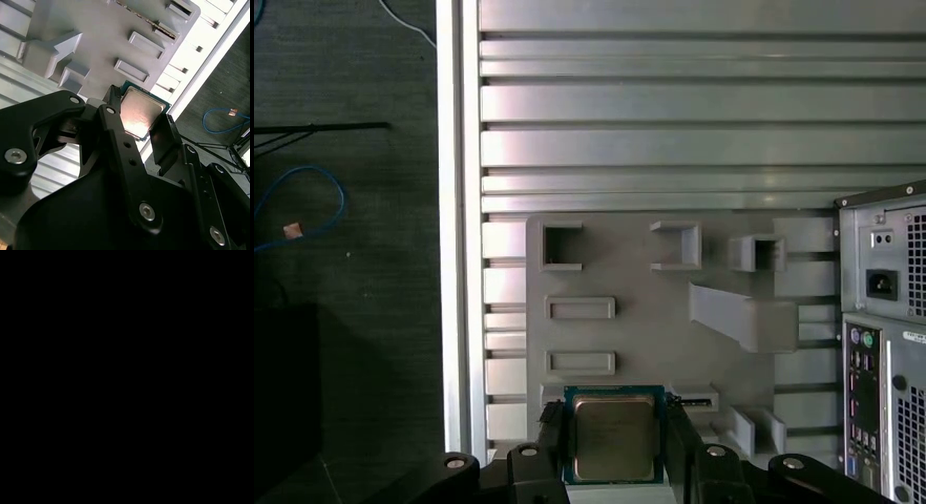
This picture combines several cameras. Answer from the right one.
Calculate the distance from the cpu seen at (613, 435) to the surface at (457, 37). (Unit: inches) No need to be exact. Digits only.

14

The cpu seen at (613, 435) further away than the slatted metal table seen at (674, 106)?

no

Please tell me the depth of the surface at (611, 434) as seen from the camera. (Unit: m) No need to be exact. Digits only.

0.15

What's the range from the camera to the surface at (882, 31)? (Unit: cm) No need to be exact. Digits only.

37

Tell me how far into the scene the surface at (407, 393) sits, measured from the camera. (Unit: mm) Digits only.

1181

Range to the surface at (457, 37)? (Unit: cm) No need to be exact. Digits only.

36

